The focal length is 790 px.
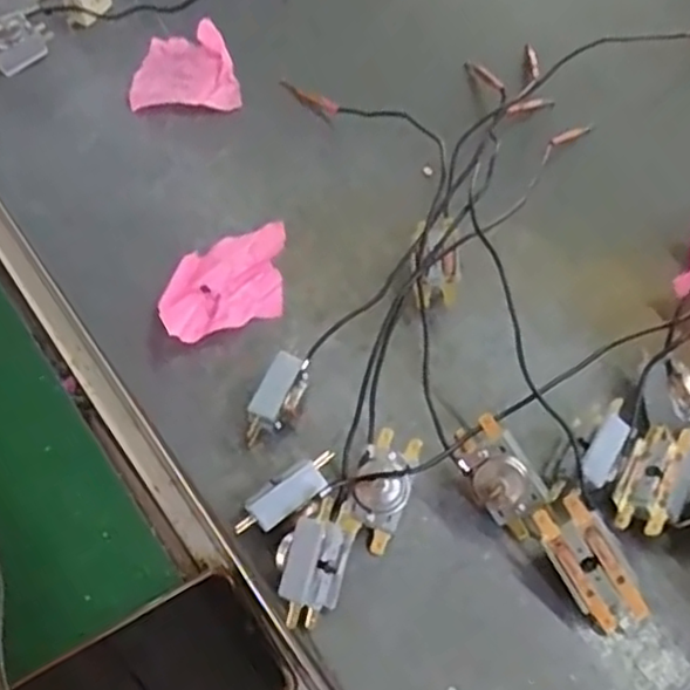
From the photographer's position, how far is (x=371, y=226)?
52.7cm

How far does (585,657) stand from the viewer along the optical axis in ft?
1.166

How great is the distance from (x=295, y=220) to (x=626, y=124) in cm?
25.0

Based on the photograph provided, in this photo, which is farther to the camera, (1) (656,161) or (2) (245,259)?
(1) (656,161)

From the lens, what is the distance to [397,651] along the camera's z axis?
0.352 meters

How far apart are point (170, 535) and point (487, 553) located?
0.166 metres

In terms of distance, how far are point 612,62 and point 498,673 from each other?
439 mm

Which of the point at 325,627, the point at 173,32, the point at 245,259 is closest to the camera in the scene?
the point at 325,627

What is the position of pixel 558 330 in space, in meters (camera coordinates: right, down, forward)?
(0.123, -0.007, 0.476)

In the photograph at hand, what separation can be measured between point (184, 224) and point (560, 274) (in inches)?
9.25

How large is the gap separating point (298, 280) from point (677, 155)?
300 mm

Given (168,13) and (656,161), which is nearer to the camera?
(656,161)

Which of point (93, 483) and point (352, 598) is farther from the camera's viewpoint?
point (93, 483)

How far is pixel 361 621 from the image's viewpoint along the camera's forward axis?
36.0 cm

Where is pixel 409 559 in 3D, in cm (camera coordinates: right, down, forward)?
(3.1, 10.4, 38.0)

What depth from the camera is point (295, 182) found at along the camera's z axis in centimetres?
54.2

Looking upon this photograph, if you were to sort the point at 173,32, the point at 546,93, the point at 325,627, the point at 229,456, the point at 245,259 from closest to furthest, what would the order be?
the point at 325,627
the point at 229,456
the point at 245,259
the point at 546,93
the point at 173,32

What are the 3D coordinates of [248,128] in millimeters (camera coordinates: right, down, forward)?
(-69, -153, 572)

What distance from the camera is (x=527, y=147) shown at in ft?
1.952

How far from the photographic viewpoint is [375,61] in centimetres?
65.0

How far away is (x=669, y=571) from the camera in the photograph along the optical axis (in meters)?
0.383

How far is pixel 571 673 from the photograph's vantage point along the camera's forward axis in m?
0.351
